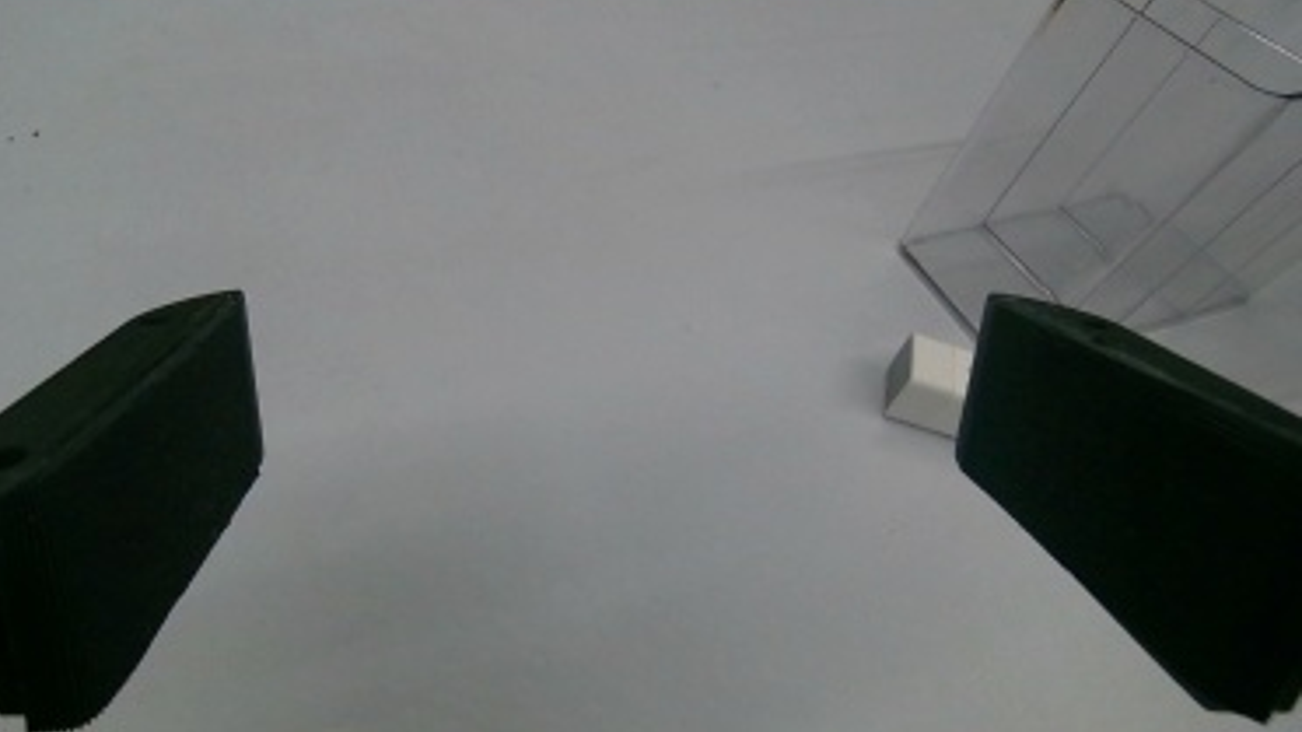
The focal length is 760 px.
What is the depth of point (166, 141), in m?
0.261
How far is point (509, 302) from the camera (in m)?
0.235
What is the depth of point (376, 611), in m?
0.171
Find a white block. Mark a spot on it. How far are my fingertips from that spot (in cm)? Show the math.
Where the fingertips would meet: pixel (628, 329), depth ~ 11.2 cm
White block: pixel (929, 376), depth ~ 21.3 cm
Ahead = object depth - fingertip depth = 21.3 - 11.2 = 10.1 cm
Right of the fingertips ~ 9.4 cm
Down from the fingertips ~ 1.5 cm
Total distance = sqrt(ahead**2 + right**2 + down**2) = sqrt(10.1**2 + 9.4**2 + 1.5**2) = 13.9 cm
